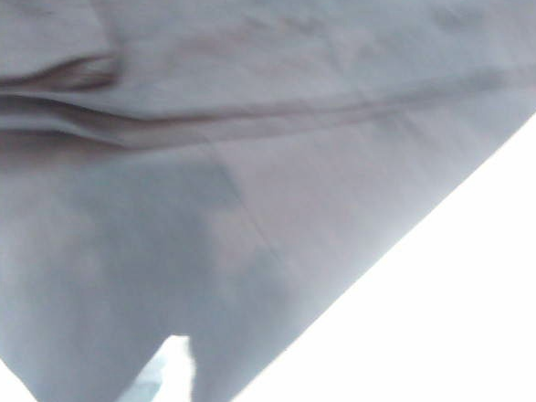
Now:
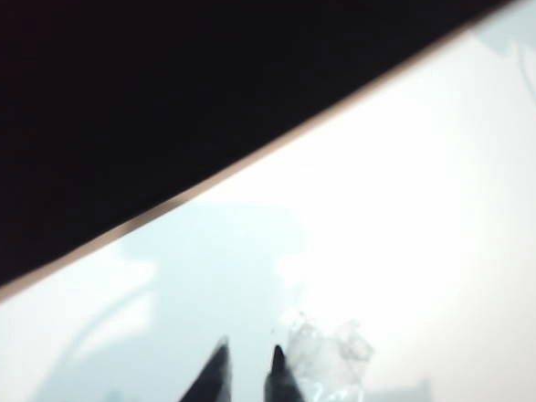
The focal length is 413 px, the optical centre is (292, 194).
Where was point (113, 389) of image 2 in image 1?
out of view
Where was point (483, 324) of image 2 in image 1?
out of view
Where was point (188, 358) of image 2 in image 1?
out of view
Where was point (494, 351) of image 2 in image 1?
out of view
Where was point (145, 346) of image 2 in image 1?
out of view
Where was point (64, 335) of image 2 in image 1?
out of view
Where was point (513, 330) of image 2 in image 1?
out of view
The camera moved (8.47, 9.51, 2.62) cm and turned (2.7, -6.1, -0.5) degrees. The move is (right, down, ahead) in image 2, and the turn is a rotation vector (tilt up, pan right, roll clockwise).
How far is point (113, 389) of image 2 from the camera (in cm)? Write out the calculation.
Match in image 1: out of view, so can't triangulate
Estimated depth: about 16.6 cm
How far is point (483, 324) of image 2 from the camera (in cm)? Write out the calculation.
Match in image 1: out of view, so can't triangulate
Estimated depth: about 21.4 cm
